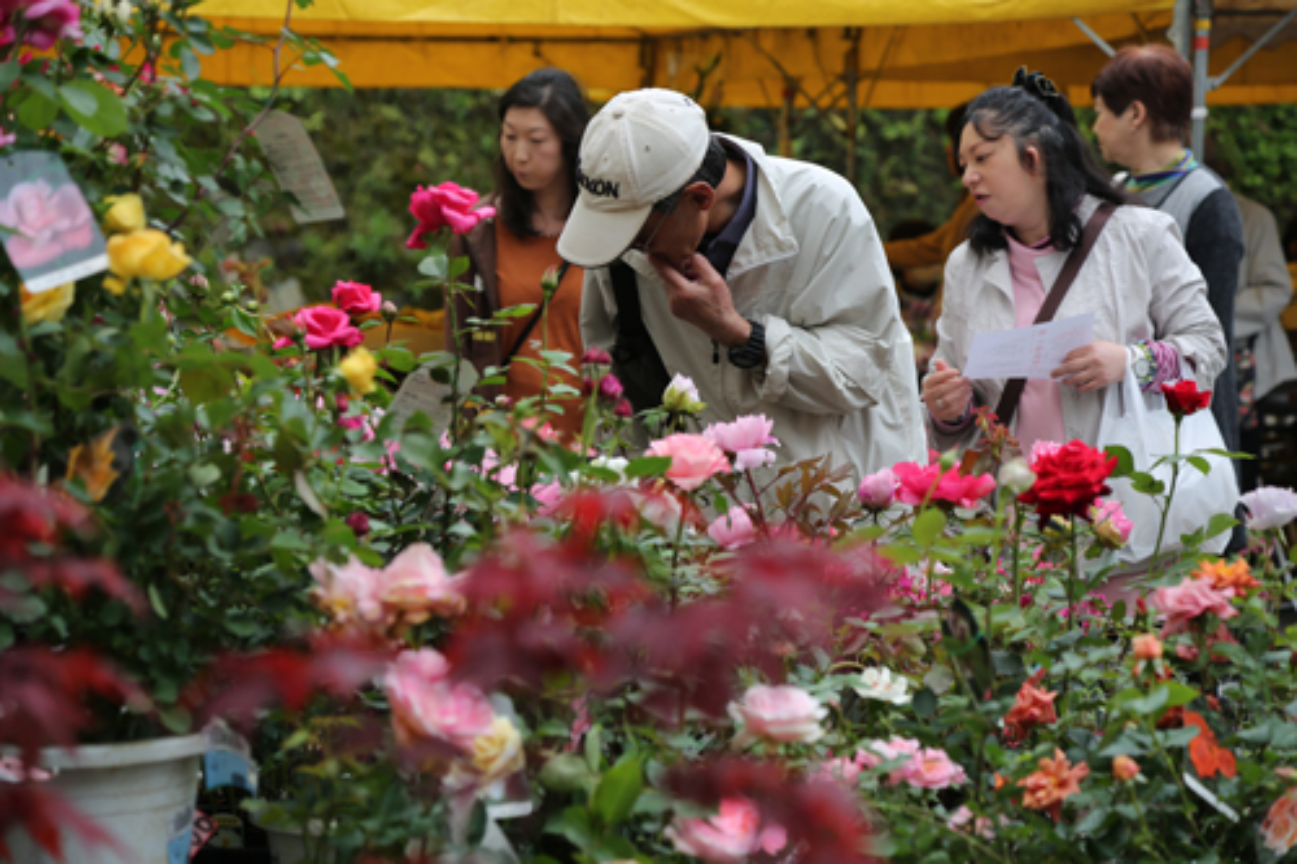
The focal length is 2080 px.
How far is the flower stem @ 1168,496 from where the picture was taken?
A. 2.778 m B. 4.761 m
A
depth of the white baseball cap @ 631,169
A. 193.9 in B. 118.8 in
B
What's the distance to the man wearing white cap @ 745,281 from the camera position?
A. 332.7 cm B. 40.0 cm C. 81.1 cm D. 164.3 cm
A
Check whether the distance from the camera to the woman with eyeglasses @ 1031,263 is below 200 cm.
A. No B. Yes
A
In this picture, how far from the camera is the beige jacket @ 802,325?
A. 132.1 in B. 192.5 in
A
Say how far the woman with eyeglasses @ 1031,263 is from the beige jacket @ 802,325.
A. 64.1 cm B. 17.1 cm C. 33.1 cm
A
